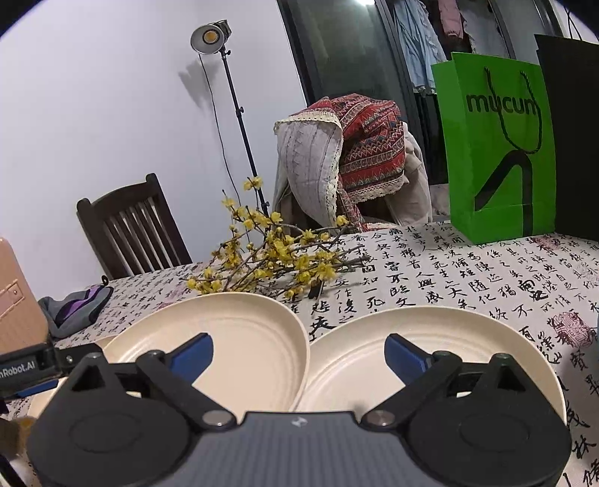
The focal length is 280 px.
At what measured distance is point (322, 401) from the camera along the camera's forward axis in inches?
7.47

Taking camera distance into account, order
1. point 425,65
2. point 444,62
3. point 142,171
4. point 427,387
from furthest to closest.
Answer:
point 425,65 → point 142,171 → point 444,62 → point 427,387

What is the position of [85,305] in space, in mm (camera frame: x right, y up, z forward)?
(-449, -74, 452)

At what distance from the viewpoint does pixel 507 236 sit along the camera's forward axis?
13.26 inches

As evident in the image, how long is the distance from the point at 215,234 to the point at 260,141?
616 mm

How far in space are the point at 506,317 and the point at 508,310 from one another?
0.035 feet

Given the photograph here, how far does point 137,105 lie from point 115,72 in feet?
0.666

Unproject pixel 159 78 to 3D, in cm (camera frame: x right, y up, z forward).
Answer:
(-71.5, 97.3, 102.8)

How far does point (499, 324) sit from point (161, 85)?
1.573 m

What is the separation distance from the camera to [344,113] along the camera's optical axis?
2.583ft

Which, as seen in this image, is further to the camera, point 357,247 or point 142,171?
point 142,171

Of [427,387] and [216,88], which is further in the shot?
[216,88]

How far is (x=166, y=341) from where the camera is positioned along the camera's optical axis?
9.69 inches

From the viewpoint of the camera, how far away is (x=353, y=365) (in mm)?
213

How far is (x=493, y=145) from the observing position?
0.283m

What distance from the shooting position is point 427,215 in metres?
0.997

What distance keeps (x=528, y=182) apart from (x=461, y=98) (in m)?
0.161

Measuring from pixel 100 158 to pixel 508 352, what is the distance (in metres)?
1.109

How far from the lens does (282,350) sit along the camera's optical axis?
0.700 feet

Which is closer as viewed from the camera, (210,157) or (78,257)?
(78,257)

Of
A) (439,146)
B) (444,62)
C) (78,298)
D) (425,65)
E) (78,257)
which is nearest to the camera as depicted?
(444,62)

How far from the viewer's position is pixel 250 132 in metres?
1.478

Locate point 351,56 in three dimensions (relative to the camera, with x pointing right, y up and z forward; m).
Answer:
(0.342, 1.432, 1.432)
